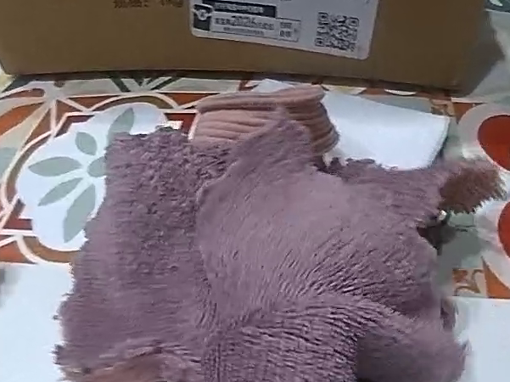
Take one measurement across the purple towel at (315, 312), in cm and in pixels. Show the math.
Actual size: about 10.1 cm
Opposite edges: (92, 219), (461, 374)
Apparent size = sqrt((461 - 92)^2 + (374 - 219)^2) = 400 px
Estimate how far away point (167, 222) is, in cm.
12.7
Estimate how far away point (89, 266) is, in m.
0.13
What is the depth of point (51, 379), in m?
0.14
